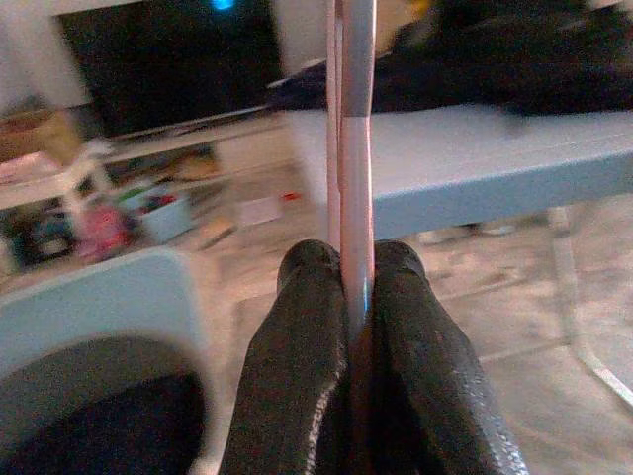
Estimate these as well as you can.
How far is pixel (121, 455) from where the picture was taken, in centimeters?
39.1 cm.
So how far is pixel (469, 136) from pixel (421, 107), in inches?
Roughly 5.4 in in a straight line.
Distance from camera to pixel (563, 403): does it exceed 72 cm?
Yes.
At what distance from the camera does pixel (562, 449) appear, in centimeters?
About 83.6 cm.
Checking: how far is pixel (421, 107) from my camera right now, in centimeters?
Pixel (421, 107) sits about 51.6 cm away.
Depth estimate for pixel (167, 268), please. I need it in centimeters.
Its depth is about 51.9 cm.
